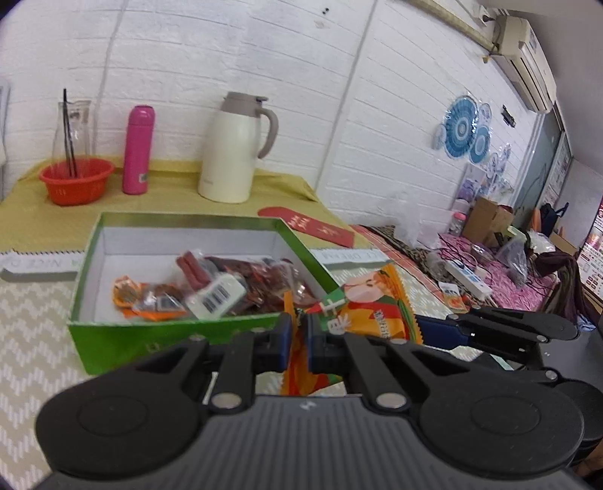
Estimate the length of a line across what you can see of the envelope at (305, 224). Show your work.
Actual span ~ 22.7 cm
Edges: (261, 208), (354, 242)
Apparent span = sqrt((354 - 261)**2 + (242 - 208)**2) = 99 px
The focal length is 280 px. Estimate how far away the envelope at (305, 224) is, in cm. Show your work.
Distance from the camera = focal length * actual span / apparent span = 280 * 22.7 / 99 = 64.2 cm
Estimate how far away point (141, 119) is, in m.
0.457
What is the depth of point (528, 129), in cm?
142.4
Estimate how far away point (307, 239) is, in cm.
56.3
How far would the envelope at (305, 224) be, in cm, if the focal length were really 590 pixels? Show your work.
Distance from the camera = focal length * actual span / apparent span = 590 * 22.7 / 99 = 135.3 cm
